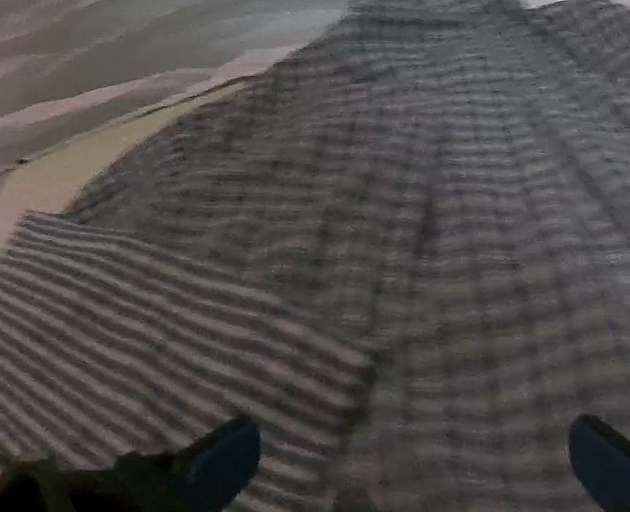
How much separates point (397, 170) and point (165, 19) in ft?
0.924

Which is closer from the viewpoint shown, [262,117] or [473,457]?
[473,457]

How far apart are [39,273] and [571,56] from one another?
0.410 meters

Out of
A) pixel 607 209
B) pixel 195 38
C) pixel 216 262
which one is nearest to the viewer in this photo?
pixel 607 209

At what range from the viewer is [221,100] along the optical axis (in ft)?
1.424

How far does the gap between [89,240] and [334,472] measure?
247 millimetres

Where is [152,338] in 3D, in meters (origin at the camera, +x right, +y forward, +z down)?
(-0.084, 0.265, 0.040)

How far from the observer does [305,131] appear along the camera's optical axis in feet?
1.187

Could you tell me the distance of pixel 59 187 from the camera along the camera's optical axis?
1.459 ft

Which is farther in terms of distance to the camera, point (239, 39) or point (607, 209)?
point (239, 39)

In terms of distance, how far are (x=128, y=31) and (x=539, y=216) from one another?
390mm

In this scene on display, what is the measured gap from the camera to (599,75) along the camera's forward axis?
1.052 feet

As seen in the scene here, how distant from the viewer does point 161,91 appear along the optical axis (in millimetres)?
491

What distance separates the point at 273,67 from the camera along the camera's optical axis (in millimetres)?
427

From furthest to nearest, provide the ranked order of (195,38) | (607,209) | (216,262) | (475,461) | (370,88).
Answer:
(195,38), (370,88), (216,262), (607,209), (475,461)

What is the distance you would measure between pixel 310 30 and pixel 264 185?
0.201 meters

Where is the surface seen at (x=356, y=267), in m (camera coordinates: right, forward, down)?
(0.019, 0.253, 0.005)

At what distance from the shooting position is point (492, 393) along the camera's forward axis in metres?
0.183

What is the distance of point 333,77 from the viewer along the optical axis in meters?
0.415

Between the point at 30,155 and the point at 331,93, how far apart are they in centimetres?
33.3

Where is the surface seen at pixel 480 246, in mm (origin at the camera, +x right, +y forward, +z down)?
(75, 239, -5)

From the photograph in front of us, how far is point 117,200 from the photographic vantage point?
0.384m

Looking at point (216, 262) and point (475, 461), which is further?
point (216, 262)
